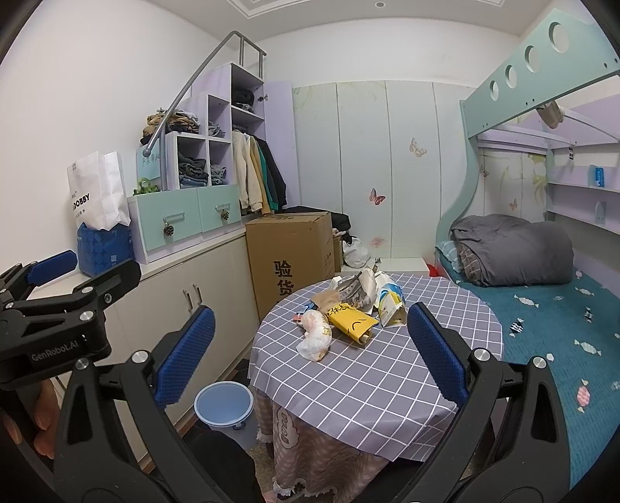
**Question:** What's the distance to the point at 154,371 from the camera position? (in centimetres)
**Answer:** It's 6.1 cm away.

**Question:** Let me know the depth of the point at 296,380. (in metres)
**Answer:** 0.343 m.

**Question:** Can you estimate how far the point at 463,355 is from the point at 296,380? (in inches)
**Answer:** Close to 13.6 in.

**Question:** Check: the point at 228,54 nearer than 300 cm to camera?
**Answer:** Yep.

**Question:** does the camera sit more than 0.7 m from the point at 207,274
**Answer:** Yep.

